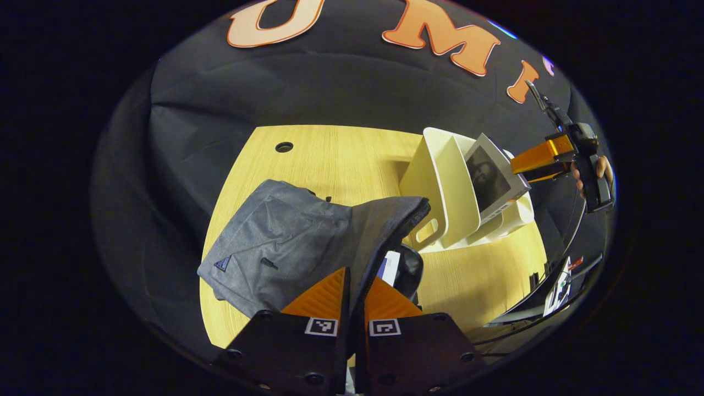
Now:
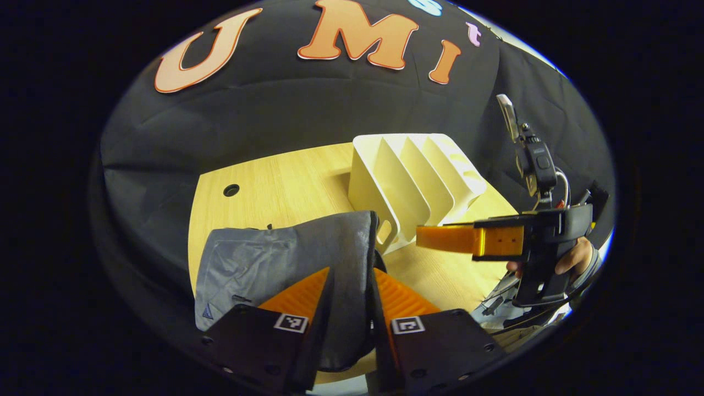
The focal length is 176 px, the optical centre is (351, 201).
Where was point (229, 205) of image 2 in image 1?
[278, 160]
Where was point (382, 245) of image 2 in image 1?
[419, 243]
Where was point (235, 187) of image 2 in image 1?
[289, 145]
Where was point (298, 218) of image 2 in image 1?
[344, 190]
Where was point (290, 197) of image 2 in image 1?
[341, 170]
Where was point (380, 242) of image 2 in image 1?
[418, 240]
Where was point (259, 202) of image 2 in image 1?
[309, 165]
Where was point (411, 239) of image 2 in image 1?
[448, 247]
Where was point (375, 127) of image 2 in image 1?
[444, 126]
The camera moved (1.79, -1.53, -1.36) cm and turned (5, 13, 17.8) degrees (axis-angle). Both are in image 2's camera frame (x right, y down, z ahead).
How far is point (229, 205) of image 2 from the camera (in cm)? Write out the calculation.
In image 1: (278, 160)
Lens distortion: too large to triangulate
Estimated depth ≈ 42.2 cm
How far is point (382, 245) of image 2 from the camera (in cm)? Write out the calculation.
In image 1: (419, 243)
Lens distortion: too large to triangulate
Estimated depth ≈ 37.6 cm
